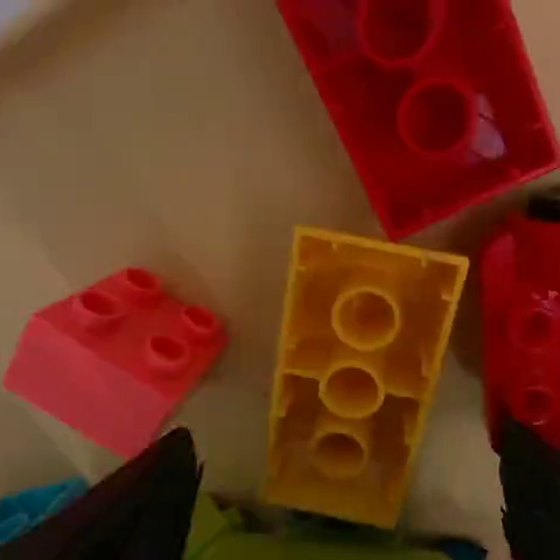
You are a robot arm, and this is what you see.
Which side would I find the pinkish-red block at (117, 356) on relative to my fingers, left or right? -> That's left.
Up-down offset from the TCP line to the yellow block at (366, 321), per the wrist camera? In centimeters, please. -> 2.6 cm up.
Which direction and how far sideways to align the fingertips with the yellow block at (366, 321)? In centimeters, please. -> It's 0.3 cm to the right.
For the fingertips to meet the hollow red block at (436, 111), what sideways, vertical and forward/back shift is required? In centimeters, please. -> Go 1.4 cm to the right, 6.5 cm up and 1.0 cm forward.
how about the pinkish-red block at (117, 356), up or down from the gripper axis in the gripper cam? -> That's a move up.
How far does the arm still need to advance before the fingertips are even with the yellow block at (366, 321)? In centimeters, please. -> Still 0.9 cm.
